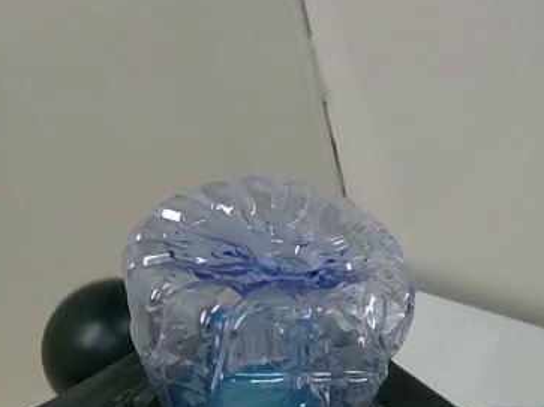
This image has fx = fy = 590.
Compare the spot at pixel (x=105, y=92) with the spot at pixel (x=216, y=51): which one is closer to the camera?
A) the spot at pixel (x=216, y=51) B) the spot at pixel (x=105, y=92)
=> B)
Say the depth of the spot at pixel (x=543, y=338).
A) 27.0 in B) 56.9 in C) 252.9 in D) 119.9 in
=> A)
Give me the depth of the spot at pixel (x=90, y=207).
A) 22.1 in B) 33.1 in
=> A)
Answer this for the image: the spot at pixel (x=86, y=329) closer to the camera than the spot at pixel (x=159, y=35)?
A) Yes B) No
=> A)
